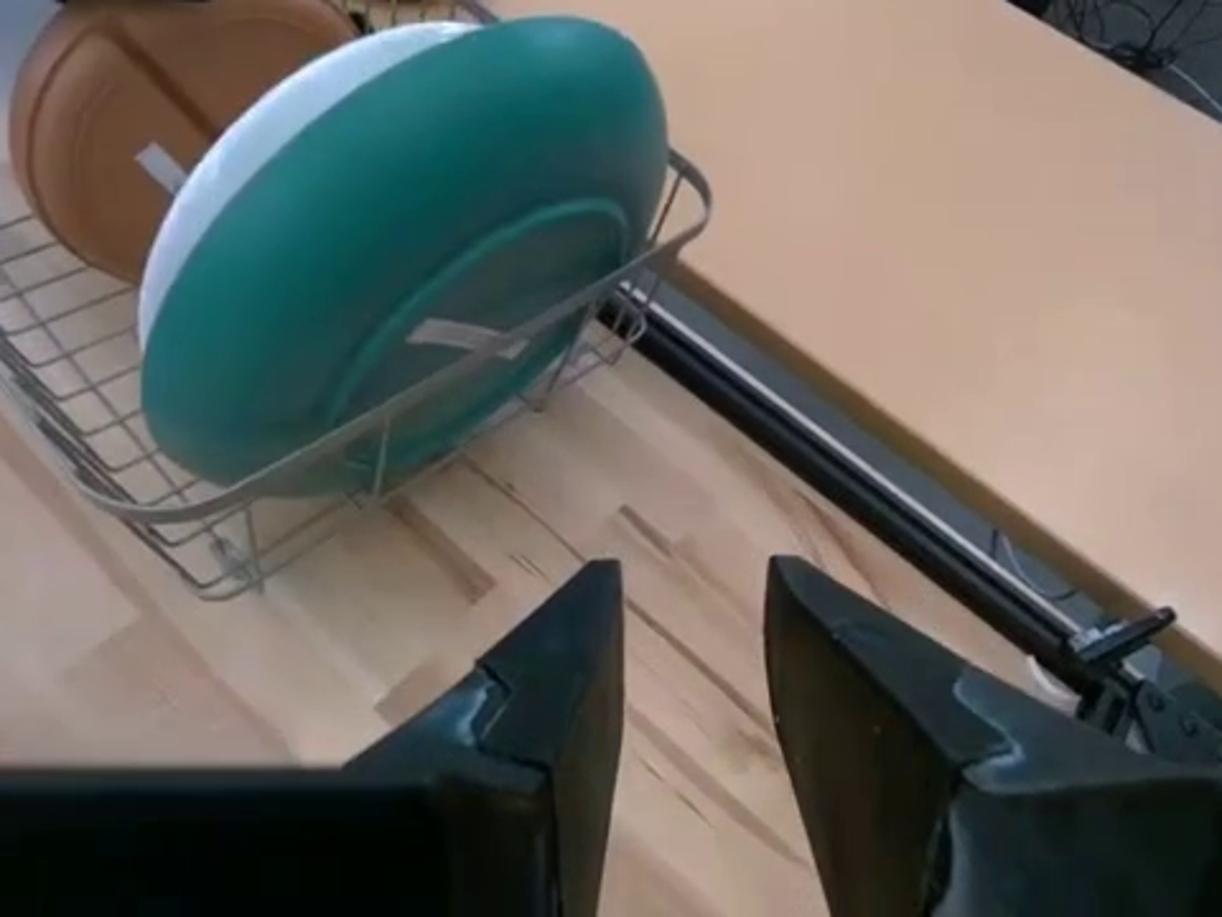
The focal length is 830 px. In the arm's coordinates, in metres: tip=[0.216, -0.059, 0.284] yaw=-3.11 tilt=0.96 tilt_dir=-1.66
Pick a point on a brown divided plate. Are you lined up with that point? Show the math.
Brown divided plate: at (148, 72)
Where the gripper would land if lowered vertically: (538, 882)
Error right in the picture ≈ -0.201 m
Error up in the picture ≈ 0.295 m
Picture right, in the arm's axes = (cos(yaw), sin(yaw)) = (cos(-3.11), sin(-3.11)) = (-1.000, -0.032)
Picture up, in the arm's axes = (-sin(yaw), cos(yaw)) = (0.032, -1.000)
Move = error right × picture right + error up × picture up = -0.201 × (-1.000, -0.032) + 0.295 × (0.032, -1.000) = (0.210, -0.289) m
Target = tip + move = (0.216, -0.059) + (0.210, -0.289) = (0.426, -0.348) m
Distance to move = √(0.210² + (-0.289)²) = 0.357 m
Lined up (within 0.02 m)? 0.357 ≥ 0.02, so no
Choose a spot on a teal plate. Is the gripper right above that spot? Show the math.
Teal plate: at (459, 194)
Where the gripper would land if lowered vertically: (538, 882)
Error right in the picture ≈ -0.050 m
Error up in the picture ≈ 0.165 m
Picture right, in the arm's axes = (cos(yaw), sin(yaw)) = (cos(-3.11), sin(-3.11)) = (-1.000, -0.032)
Picture up, in the arm's axes = (-sin(yaw), cos(yaw)) = (0.032, -1.000)
Move = error right × picture right + error up × picture up = -0.050 × (-1.000, -0.032) + 0.165 × (0.032, -1.000) = (0.055, -0.163) m
Target = tip + move = (0.216, -0.059) + (0.055, -0.163) = (0.271, -0.222) m
Distance to move = √(0.055² + (-0.163)²) = 0.172 m
Lined up (within 0.02 m)? 0.172 ≥ 0.02, so no
